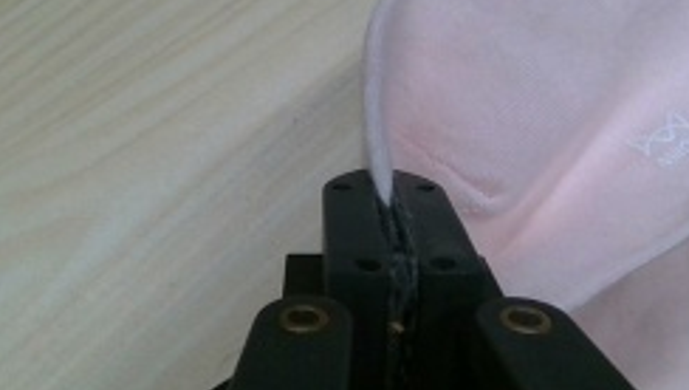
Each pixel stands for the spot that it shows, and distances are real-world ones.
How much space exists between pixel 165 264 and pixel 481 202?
0.297 feet

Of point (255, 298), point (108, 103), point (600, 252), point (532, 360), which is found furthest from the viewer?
point (108, 103)

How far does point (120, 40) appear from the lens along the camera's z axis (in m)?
0.200

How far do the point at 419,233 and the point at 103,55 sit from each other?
0.149m

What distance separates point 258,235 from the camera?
0.177m

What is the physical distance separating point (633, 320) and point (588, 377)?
116mm

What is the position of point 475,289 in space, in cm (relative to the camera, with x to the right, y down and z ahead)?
(1.7, 1.3, 8.2)

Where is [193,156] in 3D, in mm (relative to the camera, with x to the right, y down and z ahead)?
(-46, -12, 186)

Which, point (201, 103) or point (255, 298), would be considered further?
point (201, 103)

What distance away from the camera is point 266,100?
7.59 inches

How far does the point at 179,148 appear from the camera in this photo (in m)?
0.187

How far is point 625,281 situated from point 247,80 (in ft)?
0.415

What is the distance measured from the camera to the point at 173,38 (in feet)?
0.659

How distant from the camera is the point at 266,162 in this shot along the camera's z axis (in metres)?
0.186

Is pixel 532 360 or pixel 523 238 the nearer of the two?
pixel 532 360

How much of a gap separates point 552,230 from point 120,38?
0.486ft

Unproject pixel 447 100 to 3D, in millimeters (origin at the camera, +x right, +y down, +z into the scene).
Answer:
(23, -22, 141)

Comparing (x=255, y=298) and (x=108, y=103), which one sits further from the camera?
(x=108, y=103)

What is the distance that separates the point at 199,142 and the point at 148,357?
65mm

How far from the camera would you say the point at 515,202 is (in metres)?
0.145

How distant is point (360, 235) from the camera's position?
91 millimetres

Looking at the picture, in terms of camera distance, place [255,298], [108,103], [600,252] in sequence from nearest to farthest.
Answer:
[600,252], [255,298], [108,103]

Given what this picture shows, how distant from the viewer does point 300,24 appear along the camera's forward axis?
203 mm
